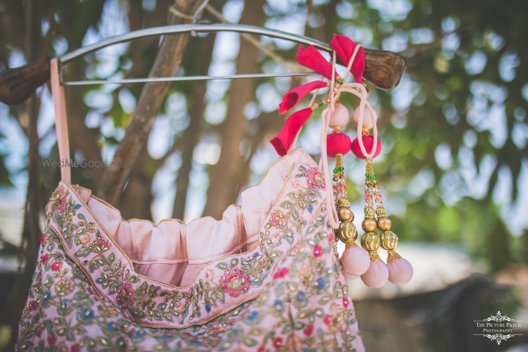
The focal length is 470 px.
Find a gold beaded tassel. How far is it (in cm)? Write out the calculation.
Location: (369, 216)
Opposite edges: (367, 158), (371, 260)
Span in pixels = √((371 − 367)² + (260 − 158)²) = 102 px
True span ≈ 9.8 cm
Depth = focal length × true span / span in pixels = 470 × 9.8 / 102 = 45.2 cm
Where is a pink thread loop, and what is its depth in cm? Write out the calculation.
Location: (60, 120)
Opposite edges: (54, 59), (67, 182)
Span in pixels = √((67 − 54)² + (182 − 59)²) = 124 px
True span ≈ 13.4 cm
Depth = focal length × true span / span in pixels = 470 × 13.4 / 124 = 50.8 cm
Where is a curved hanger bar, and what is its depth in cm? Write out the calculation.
Location: (189, 29)
Opposite edges: (58, 59), (327, 44)
Span in pixels = √((327 − 58)² + (59 − 44)²) = 269 px
True span ≈ 27.7 cm
Depth = focal length × true span / span in pixels = 470 × 27.7 / 269 = 48.4 cm
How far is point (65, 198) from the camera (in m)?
0.486
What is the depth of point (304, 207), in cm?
43.7
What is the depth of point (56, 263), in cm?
44.8
